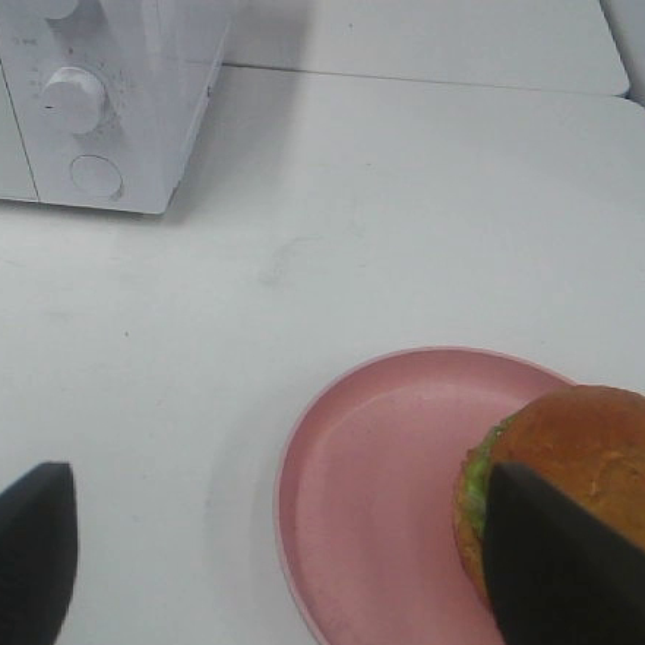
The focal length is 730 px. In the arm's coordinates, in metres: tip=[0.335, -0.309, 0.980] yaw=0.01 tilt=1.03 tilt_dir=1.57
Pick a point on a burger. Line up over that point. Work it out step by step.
Burger: at (613, 449)
Where the gripper would land: below the picture
Offset right in the picture ≈ 0.141 m
Offset up in the picture ≈ 0.093 m
Picture right, in the arm's axes = (cos(yaw), sin(yaw)) = (cos(0.01), sin(0.01)) = (1.000, 0.010)
Picture up, in the arm's axes = (-sin(yaw), cos(yaw)) = (-0.010, 1.000)
Move = offset right * picture right + offset up * picture up = 0.141 * (1.000, 0.010) + 0.093 * (-0.010, 1.000) = (0.140, 0.094) m
Target = tip + move = (0.335, -0.309) + (0.140, 0.094) = (0.475, -0.215) m
Length of the move = sqrt(0.140^2 + 0.094^2) = 0.169 m
Lined up to begin with (within 0.02 m)? 0.169 >= 0.02, so no
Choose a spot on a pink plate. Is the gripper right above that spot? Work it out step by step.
Pink plate: at (386, 598)
Where the gripper would land: below the picture
Offset right in the picture ≈ 0.061 m
Offset up in the picture ≈ 0.062 m
Picture right, in the arm's axes = (cos(yaw), sin(yaw)) = (cos(0.01), sin(0.01)) = (1.000, 0.010)
Picture up, in the arm's axes = (-sin(yaw), cos(yaw)) = (-0.010, 1.000)
Move = offset right * picture right + offset up * picture up = 0.061 * (1.000, 0.010) + 0.062 * (-0.010, 1.000) = (0.060, 0.063) m
Target = tip + move = (0.335, -0.309) + (0.060, 0.063) = (0.395, -0.246) m
Length of the move = sqrt(0.060^2 + 0.063^2) = 0.087 m
Lined up (within 0.02 m)? 0.087 >= 0.02, so no
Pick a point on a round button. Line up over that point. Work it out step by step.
Round button: at (97, 176)
Where the gripper would land: below the picture
Offset right in the picture ≈ -0.116 m
Offset up in the picture ≈ 0.344 m
Picture right, in the arm's axes = (cos(yaw), sin(yaw)) = (cos(0.01), sin(0.01)) = (1.000, 0.010)
Picture up, in the arm's axes = (-sin(yaw), cos(yaw)) = (-0.010, 1.000)
Move = offset right * picture right + offset up * picture up = -0.116 * (1.000, 0.010) + 0.344 * (-0.010, 1.000) = (-0.119, 0.343) m
Target = tip + move = (0.335, -0.309) + (-0.119, 0.343) = (0.216, 0.034) m
Length of the move = sqrt((-0.119)^2 + 0.343^2) = 0.363 m
Lined up to begin with (within 0.02 m)? 0.363 >= 0.02, so no
